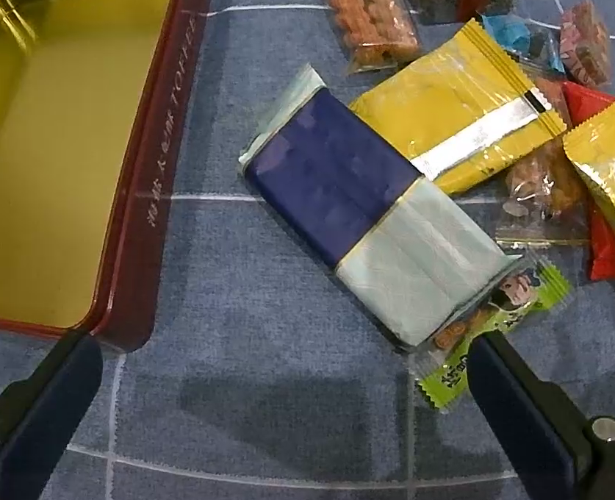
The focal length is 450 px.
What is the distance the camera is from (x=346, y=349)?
18.4 cm

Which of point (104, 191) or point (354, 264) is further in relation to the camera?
point (104, 191)

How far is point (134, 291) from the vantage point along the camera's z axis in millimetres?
168

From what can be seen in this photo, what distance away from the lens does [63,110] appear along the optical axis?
8.88 inches

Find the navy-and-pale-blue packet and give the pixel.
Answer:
(368,206)

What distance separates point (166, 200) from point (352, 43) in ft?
0.405

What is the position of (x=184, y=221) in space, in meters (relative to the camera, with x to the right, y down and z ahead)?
(-0.057, -0.013, 0.204)

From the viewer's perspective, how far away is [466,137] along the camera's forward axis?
18.5 cm

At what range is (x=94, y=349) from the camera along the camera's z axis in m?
0.097

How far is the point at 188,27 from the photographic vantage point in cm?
21.0

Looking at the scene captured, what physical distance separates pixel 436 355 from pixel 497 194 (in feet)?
0.267

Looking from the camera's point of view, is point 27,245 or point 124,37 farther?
point 124,37

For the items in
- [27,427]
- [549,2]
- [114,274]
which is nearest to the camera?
[27,427]

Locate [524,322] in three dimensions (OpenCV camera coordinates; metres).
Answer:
(0.096, 0.034, 0.184)

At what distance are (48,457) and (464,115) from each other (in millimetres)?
194

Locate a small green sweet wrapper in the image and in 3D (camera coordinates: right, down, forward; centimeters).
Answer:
(504, 315), at (8.0, 2.8, 17.1)

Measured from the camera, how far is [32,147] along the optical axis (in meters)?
0.219

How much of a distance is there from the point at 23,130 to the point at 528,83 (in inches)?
10.80

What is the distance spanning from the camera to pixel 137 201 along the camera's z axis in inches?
6.55

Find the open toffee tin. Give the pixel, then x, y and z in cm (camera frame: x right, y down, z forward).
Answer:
(26,162), at (-15.9, -4.6, 21.7)
